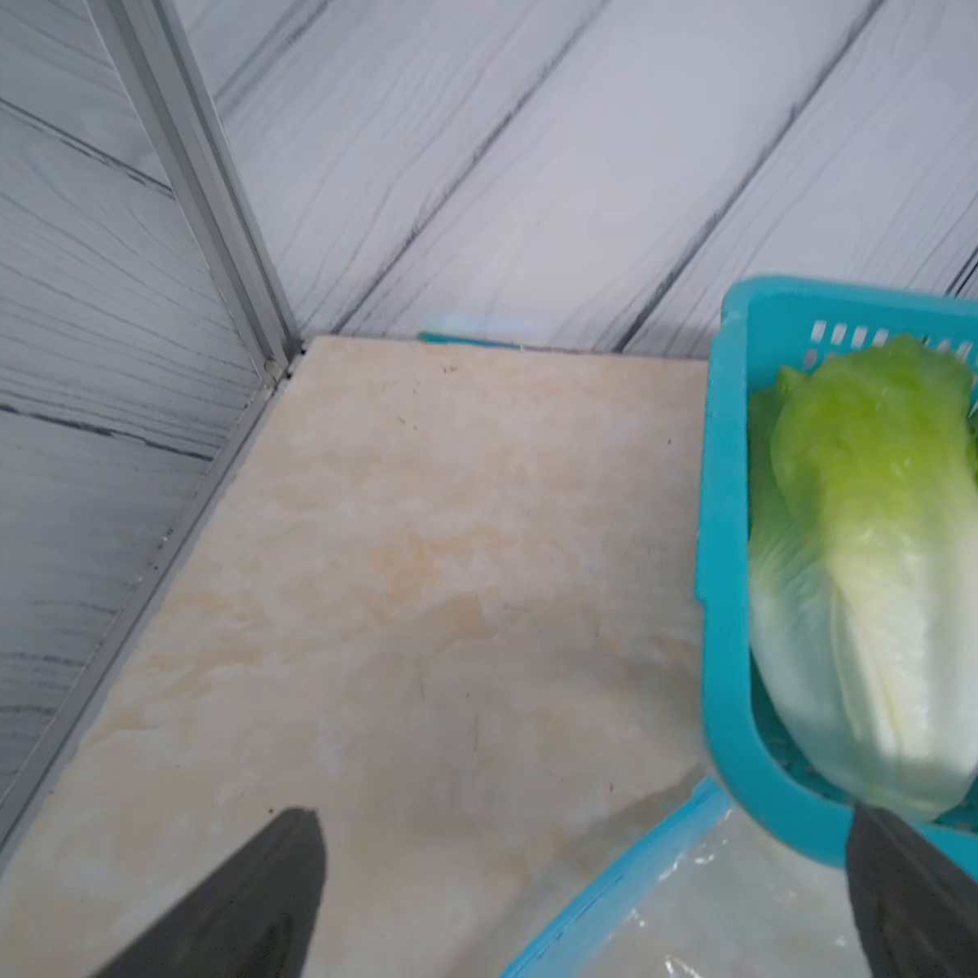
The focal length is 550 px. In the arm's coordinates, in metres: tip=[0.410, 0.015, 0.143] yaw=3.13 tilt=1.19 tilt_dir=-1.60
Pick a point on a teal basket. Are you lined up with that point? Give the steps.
Teal basket: pixel (791, 320)
Spot straight below the gripper: (556, 933)
Offset right in the image ≈ 0.116 m
Offset up in the image ≈ 0.231 m
Image right, in the arm's axes = (cos(yaw), sin(yaw)) = (cos(3.13), sin(3.13)) = (-1.000, 0.012)
Image up, in the arm's axes = (-sin(yaw), cos(yaw)) = (-0.012, -1.000)
Move = offset right * image right + offset up * image up = 0.116 * (-1.000, 0.012) + 0.231 * (-0.012, -1.000) = (-0.119, -0.230) m
Goal = tip + move = (0.410, 0.015) + (-0.119, -0.230) = (0.291, -0.215) m
Distance to move = sqrt((-0.119)^2 + (-0.230)^2) = 0.259 m
Lined up (within 0.02 m)? 0.259 >= 0.02, so no
